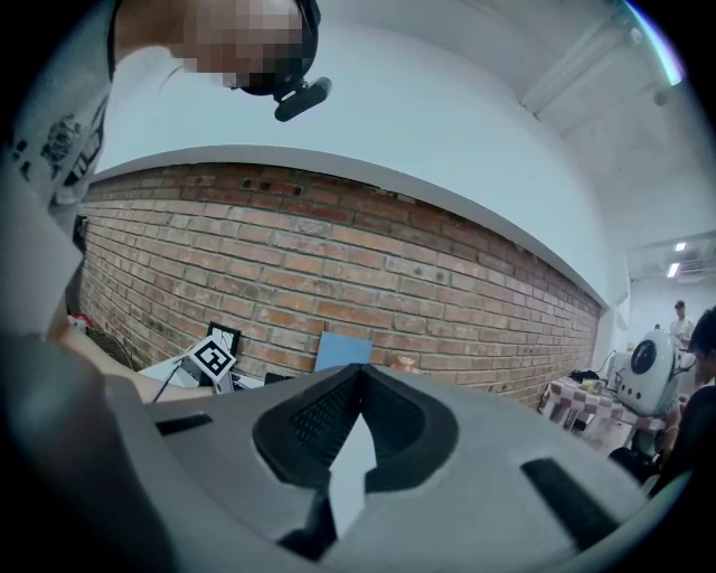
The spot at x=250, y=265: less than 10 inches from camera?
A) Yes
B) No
B
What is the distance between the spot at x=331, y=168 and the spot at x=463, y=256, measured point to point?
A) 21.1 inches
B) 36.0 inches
A
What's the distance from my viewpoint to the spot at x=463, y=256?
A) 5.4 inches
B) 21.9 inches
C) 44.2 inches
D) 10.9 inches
B
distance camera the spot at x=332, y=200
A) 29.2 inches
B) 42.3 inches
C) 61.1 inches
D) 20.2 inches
D
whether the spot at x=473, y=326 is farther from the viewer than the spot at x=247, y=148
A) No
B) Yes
B
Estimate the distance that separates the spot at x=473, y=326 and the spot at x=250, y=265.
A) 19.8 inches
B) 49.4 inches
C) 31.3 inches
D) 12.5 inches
C
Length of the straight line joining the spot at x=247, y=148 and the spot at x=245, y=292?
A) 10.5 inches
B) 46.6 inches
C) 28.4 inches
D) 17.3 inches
D
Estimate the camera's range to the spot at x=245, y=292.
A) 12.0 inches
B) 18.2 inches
B
